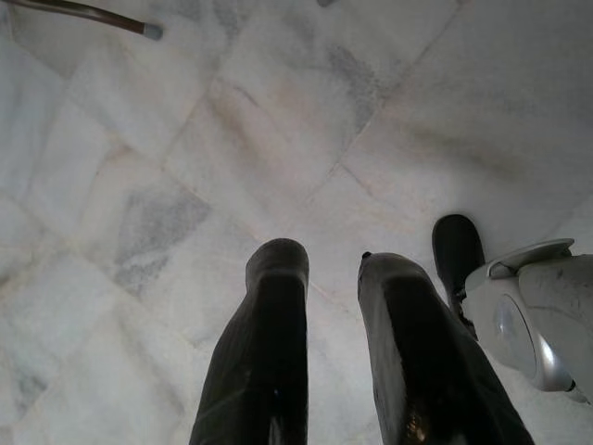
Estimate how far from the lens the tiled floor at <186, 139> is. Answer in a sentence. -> The estimated depth of the tiled floor at <186, 139> from the camera is 71.2 centimeters.
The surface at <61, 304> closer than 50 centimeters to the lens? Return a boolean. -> false
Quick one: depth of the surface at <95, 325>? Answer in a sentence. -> In this image, the depth of the surface at <95, 325> is roughly 78.2 centimeters.
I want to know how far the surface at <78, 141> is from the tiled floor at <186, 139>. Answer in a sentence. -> Measured point to point, the surface at <78, 141> and the tiled floor at <186, 139> are 26.5 centimeters apart.
